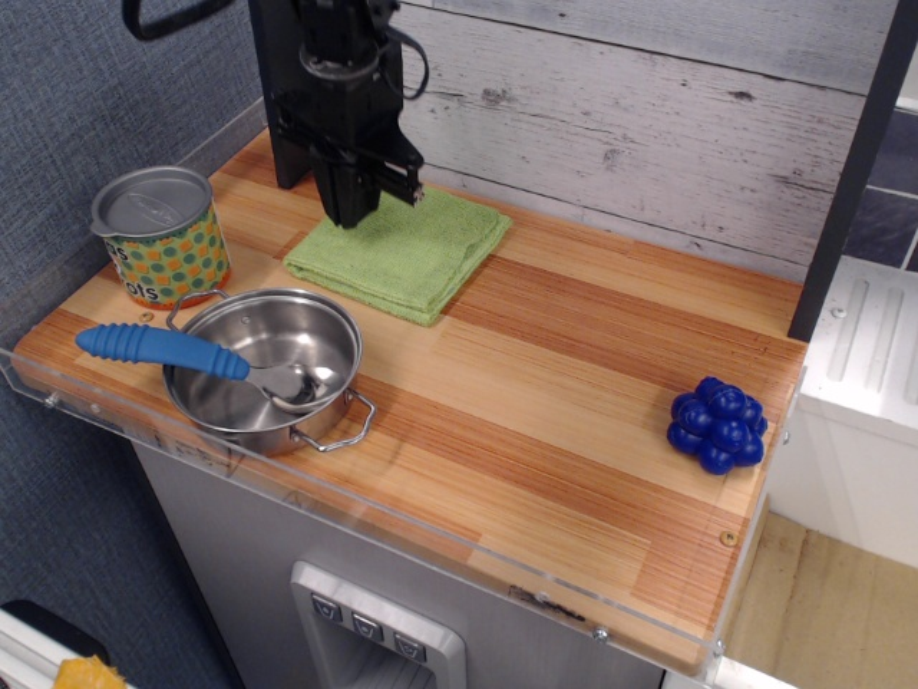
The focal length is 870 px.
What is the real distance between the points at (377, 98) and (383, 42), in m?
0.029
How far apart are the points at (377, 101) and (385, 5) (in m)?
0.054
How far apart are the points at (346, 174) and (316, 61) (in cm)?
6.8
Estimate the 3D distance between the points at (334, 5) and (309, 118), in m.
0.083
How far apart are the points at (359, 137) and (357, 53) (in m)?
0.051
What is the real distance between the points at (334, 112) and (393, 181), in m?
0.049
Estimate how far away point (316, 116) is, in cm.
47.9
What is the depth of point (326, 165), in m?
0.497
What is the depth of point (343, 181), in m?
0.497
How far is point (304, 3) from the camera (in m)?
0.421
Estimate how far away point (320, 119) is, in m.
0.478
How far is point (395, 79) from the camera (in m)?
0.478
